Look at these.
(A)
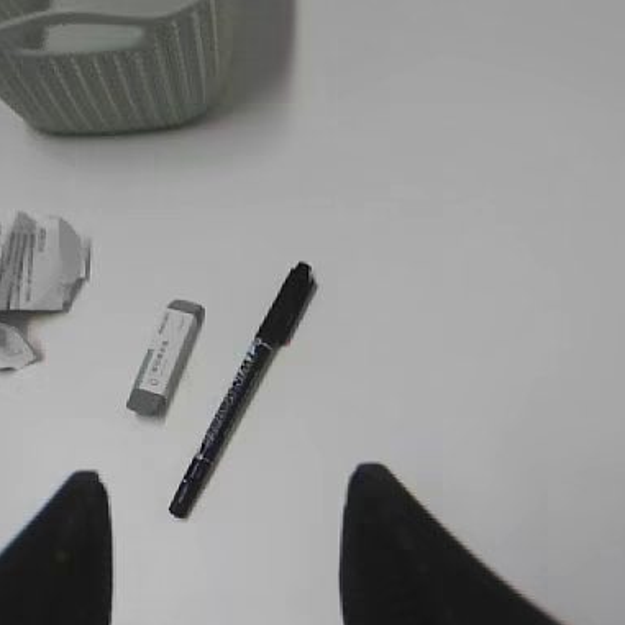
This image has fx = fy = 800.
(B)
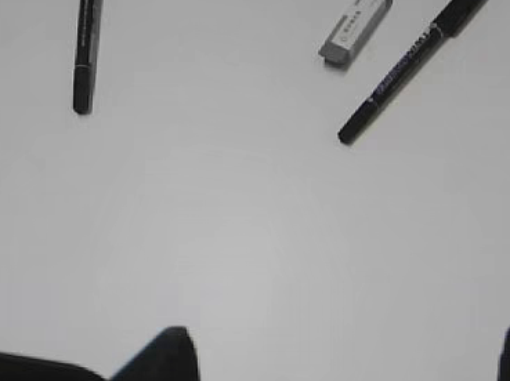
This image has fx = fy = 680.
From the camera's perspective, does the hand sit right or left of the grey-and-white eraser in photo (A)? right
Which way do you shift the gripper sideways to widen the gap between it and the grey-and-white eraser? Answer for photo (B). left
